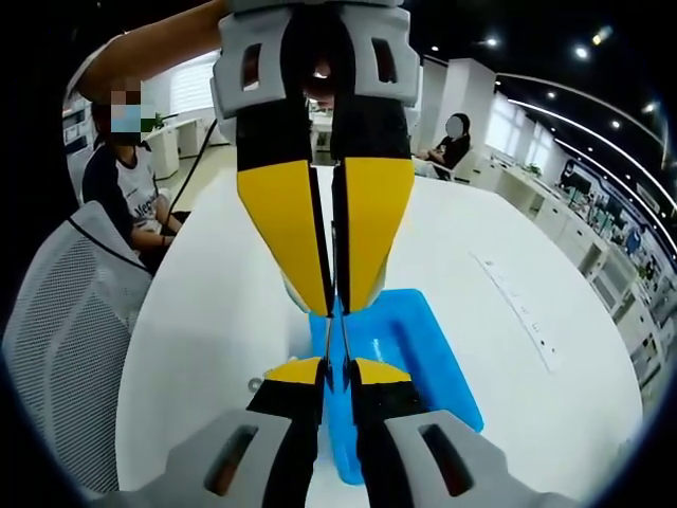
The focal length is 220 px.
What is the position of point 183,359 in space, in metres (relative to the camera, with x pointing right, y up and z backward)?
(-0.165, -0.105, -0.175)

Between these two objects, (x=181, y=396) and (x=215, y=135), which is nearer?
(x=181, y=396)

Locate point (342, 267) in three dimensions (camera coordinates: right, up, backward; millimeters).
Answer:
(0, -2, -66)

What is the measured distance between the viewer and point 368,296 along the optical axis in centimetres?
6.8

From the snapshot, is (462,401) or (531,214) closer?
(462,401)

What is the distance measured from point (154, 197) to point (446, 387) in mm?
949

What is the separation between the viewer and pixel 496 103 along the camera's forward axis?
284.1cm

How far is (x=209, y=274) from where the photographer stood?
273mm

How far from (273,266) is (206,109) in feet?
14.92

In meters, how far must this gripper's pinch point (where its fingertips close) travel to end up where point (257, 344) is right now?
0.13

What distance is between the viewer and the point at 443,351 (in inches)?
7.02

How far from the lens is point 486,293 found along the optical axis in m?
0.32

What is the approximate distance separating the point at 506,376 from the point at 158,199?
1099 millimetres

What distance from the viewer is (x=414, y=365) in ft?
0.69

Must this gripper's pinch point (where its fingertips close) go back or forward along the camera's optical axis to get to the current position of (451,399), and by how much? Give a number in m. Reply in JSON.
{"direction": "forward", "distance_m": 0.031}

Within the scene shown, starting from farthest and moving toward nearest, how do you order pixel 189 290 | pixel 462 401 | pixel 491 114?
pixel 491 114
pixel 189 290
pixel 462 401

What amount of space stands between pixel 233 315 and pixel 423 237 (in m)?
0.36

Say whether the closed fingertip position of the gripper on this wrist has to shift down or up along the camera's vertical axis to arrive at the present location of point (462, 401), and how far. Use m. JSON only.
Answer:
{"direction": "down", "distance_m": 0.061}

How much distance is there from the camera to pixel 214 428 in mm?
43

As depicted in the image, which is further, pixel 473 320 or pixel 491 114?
pixel 491 114

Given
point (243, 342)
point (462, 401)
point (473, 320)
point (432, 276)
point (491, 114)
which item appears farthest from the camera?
point (491, 114)

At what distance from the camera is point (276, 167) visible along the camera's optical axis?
5.5cm

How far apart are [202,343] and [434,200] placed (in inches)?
24.69

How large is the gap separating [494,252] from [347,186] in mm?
507

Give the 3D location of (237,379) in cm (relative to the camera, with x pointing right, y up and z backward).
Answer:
(-10.0, -11.6, -17.6)

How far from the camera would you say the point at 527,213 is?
2.28 m

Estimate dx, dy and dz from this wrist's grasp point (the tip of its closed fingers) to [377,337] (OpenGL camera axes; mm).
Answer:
(36, -25, -111)
